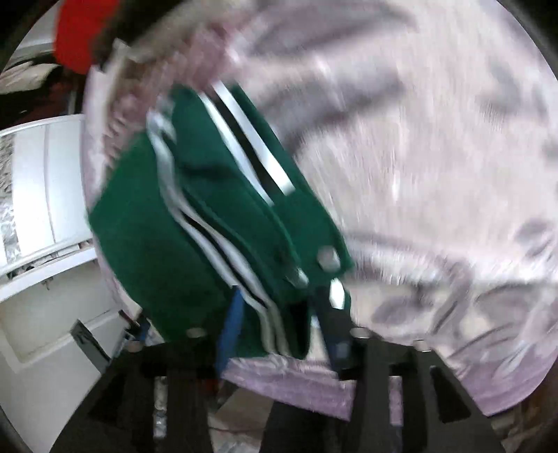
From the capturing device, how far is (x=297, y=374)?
1.194 ft

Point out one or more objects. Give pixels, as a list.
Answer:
- blanket (436, 173)
- green garment (157, 244)

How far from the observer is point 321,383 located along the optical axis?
343 mm

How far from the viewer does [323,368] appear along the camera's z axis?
32.7 centimetres

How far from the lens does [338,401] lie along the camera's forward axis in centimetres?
33.3

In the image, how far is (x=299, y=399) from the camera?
385mm

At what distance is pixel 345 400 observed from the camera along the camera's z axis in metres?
0.323
